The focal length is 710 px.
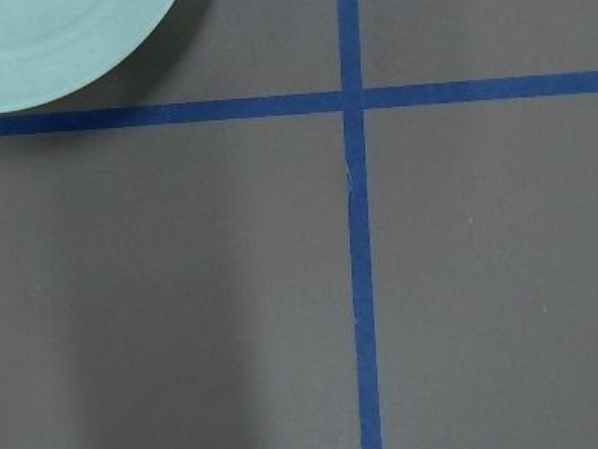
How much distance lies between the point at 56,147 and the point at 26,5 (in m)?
0.07

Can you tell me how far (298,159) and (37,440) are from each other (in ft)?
0.66

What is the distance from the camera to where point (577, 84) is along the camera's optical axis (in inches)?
14.01

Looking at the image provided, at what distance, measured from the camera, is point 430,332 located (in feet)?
1.19

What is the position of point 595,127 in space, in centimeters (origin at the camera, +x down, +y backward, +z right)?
(-4.7, -35.7, 14.3)

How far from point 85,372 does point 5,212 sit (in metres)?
0.09

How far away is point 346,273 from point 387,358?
0.155 ft

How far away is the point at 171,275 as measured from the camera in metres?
0.36

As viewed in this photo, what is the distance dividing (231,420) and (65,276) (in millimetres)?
114

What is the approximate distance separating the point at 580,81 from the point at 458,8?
0.07 metres

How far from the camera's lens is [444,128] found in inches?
14.07

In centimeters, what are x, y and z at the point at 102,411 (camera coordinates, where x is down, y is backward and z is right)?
(9.8, -36.6, -10.3)

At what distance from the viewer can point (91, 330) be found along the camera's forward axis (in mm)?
364

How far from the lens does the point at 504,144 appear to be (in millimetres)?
358

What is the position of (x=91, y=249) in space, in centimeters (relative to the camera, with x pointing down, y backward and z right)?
(1.3, -36.1, -10.7)

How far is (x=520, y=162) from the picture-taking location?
358 millimetres

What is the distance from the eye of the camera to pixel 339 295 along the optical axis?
362 millimetres

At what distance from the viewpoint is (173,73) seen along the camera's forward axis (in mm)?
356
